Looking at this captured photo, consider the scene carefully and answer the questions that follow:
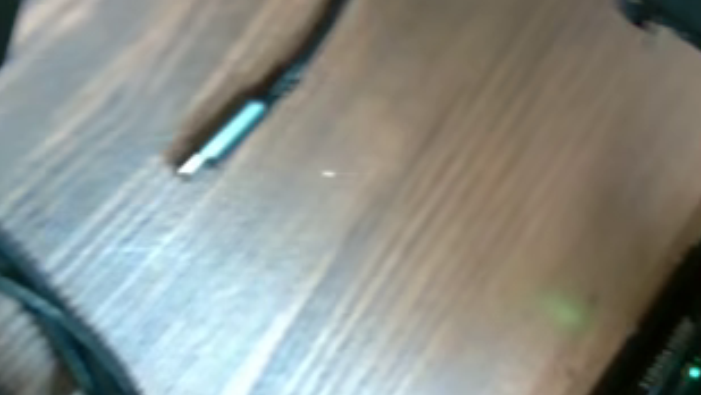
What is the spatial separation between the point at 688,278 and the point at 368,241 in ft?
0.74

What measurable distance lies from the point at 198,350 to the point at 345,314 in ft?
0.18

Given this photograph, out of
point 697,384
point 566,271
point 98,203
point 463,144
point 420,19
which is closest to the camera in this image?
point 98,203

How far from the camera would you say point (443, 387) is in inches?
11.85

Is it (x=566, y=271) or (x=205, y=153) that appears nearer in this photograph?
(x=205, y=153)

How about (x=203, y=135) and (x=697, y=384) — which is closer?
(x=203, y=135)

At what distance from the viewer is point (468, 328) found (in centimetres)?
30.0

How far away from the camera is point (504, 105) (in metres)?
0.27

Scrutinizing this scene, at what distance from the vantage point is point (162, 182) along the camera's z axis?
0.651ft

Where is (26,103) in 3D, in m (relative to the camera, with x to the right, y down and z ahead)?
(-0.075, -0.022, 0.172)

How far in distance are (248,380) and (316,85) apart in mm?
96

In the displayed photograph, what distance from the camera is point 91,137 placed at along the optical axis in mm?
183

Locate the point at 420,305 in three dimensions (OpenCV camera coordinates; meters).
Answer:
(0.026, 0.041, 0.277)

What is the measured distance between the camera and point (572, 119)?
30.2cm

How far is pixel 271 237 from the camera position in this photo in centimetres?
22.6

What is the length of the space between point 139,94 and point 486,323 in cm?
17.9

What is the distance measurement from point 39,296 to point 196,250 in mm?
45

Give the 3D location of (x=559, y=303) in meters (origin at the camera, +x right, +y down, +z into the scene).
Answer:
(0.095, 0.048, 0.335)

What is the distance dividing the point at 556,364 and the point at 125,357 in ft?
0.72

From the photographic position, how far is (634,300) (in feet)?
1.24

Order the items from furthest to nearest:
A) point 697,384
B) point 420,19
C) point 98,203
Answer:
point 697,384 > point 420,19 > point 98,203

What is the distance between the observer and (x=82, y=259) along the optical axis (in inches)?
7.50

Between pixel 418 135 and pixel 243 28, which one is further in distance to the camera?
pixel 418 135
